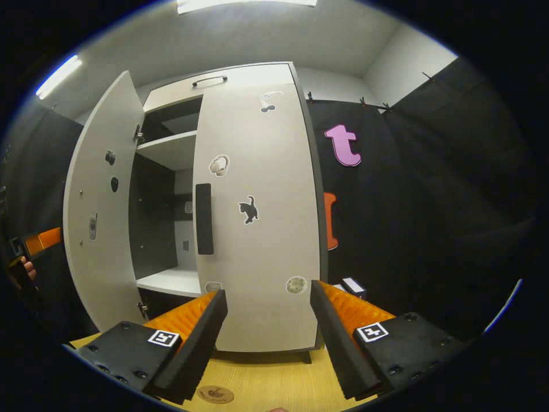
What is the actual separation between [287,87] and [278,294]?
0.591 metres

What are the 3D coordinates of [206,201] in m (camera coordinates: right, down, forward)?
(-0.127, -0.010, 0.322)

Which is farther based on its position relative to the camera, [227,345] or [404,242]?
[404,242]

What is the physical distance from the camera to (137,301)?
352mm

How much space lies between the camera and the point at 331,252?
828 millimetres

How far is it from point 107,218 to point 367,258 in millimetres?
1065

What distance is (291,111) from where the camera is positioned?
0.395 metres

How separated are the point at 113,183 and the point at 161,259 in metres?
0.362

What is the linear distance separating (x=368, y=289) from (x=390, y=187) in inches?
24.93

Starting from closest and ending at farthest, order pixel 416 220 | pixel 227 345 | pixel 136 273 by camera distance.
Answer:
pixel 227 345
pixel 136 273
pixel 416 220

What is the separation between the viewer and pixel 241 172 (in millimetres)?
363

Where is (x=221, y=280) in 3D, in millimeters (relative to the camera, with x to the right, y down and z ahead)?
(-108, 173, 332)

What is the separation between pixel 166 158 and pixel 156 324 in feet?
2.045

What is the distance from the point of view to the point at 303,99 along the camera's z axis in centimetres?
40.5

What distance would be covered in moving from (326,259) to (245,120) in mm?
398

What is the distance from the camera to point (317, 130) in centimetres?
89.5

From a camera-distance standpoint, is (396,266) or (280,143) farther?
(396,266)

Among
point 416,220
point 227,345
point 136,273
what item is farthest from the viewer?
point 416,220

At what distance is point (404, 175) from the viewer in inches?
32.88

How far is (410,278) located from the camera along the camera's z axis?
75.9 centimetres

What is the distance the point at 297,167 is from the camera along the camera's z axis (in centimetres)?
36.9

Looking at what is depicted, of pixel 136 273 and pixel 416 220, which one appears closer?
pixel 136 273

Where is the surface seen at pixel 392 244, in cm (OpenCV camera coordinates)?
(63.3, 22.3, 80.9)
